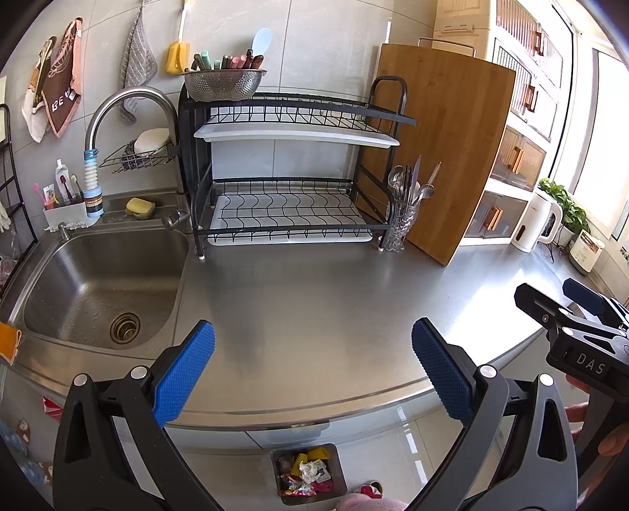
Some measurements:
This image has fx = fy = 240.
Find the brushed stainless-steel worktop. Give the pixel, then the depth in centimeters.

(315,299), 42 cm

Where in the image do you see the large bamboo cutting board, and how far from the camera (in centimeters)?

(440,149), 45 cm

